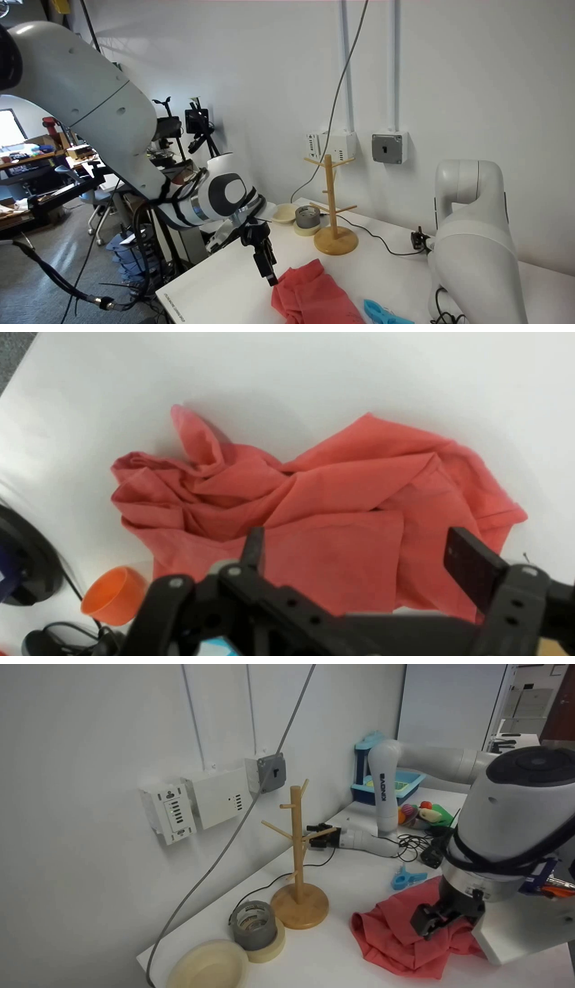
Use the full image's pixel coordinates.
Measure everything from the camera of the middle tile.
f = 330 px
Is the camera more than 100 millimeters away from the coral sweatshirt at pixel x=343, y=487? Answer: Yes
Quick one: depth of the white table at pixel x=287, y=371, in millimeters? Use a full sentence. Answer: From the lens, the white table at pixel x=287, y=371 is about 245 millimeters away.
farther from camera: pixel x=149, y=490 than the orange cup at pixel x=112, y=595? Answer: No
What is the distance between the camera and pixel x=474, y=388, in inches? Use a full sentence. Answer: The distance from the camera to pixel x=474, y=388 is 9.0 inches.
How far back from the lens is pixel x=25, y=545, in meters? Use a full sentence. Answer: The estimated depth of pixel x=25, y=545 from the camera is 0.374 meters.
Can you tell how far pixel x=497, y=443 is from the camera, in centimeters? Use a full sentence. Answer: The estimated depth of pixel x=497, y=443 from the camera is 24.7 centimeters.
